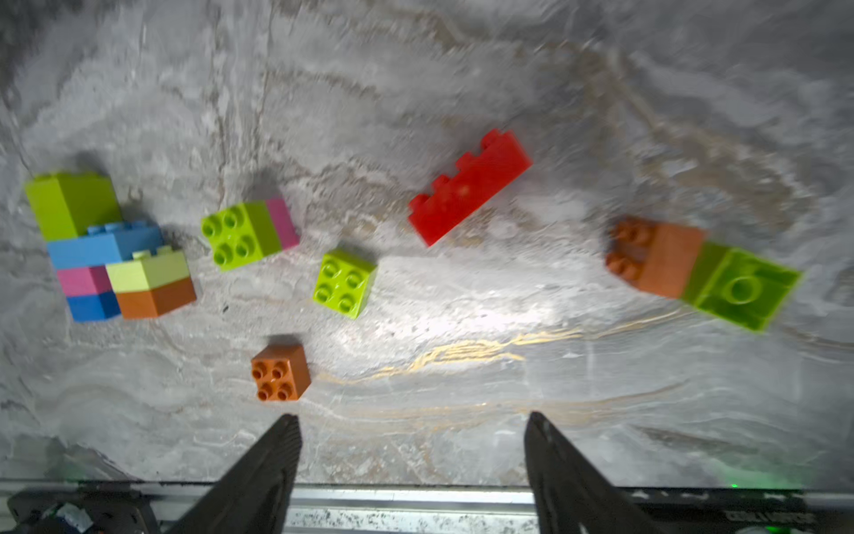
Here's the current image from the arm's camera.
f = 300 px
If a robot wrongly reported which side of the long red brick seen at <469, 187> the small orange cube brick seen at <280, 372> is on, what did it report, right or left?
Right
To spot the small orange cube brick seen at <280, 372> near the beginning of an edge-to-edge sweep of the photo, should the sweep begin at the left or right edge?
Left
